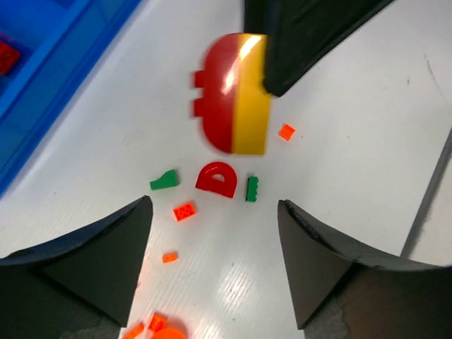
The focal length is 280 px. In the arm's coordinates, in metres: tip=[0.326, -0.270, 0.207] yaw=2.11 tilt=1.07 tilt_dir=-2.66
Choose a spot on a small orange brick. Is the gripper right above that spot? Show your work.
Small orange brick: pixel (286, 132)
Going straight down, the gripper lands at: (204, 214)
Offset right in the picture ≈ 0.107 m
Offset up in the picture ≈ 0.110 m
Picture right, in the arm's axes = (cos(yaw), sin(yaw)) = (cos(2.11), sin(2.11)) = (-0.513, 0.858)
Picture up, in the arm's axes = (-sin(yaw), cos(yaw)) = (-0.858, -0.513)
Move = offset right × picture right + offset up × picture up = 0.107 × (-0.513, 0.858) + 0.110 × (-0.858, -0.513) = (-0.149, 0.035) m
Goal = tip + move = (0.326, -0.270) + (-0.149, 0.035) = (0.177, -0.235) m
Length of the move = √((-0.149)² + 0.035²) = 0.153 m
Lined up (within 0.02 m)? 0.153 ≥ 0.02, so no
